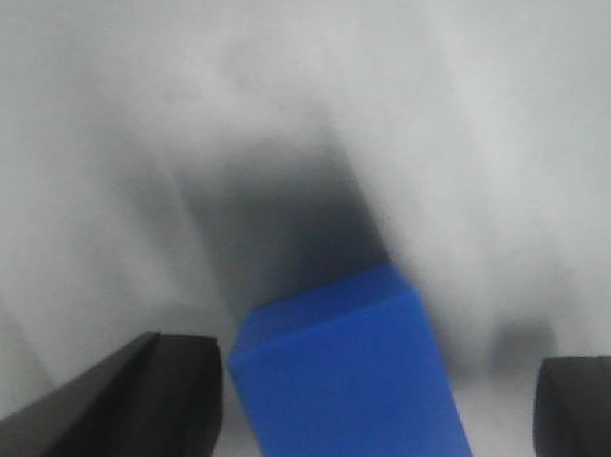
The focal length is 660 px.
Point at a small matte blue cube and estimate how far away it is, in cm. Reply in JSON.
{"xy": [336, 368], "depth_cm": 11.9}
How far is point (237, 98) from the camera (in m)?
0.14
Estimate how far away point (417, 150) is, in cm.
14.9
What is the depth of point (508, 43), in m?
0.15
